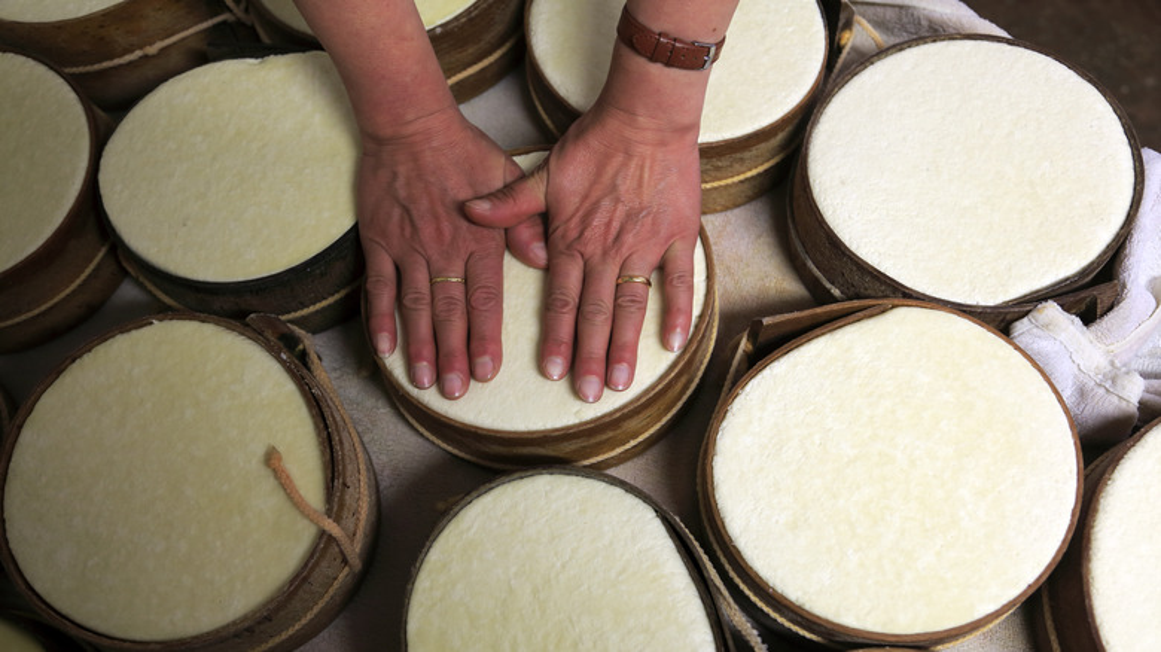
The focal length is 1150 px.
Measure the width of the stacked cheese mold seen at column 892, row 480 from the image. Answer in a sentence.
I'd estimate 23.7 centimetres.
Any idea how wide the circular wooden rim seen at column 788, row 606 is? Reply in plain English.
The circular wooden rim seen at column 788, row 606: about 23.3 centimetres.
